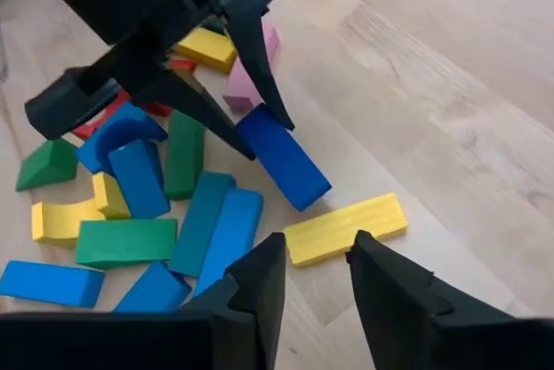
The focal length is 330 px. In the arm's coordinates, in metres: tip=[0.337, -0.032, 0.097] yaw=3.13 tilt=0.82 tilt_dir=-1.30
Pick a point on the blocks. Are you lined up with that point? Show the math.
Blocks: pixel (206, 222)
Where the gripper would land if lowered vertically: (357, 284)
Error right in the image ≈ -0.094 m
Error up in the image ≈ 0.041 m
Image right, in the arm's axes = (cos(yaw), sin(yaw)) = (cos(3.13), sin(3.13)) = (-1.000, 0.012)
Image up, in the arm's axes = (-sin(yaw), cos(yaw)) = (-0.012, -1.000)
Move = error right × image right + error up × image up = -0.094 × (-1.000, 0.012) + 0.041 × (-0.012, -1.000) = (0.094, -0.042) m
New position = tip + move = (0.337, -0.032) + (0.094, -0.042) = (0.431, -0.074) m
Length of the move = √(0.094² + (-0.042)²) = 0.103 m
Lined up (within 0.02 m)? 0.103 ≥ 0.02, so no
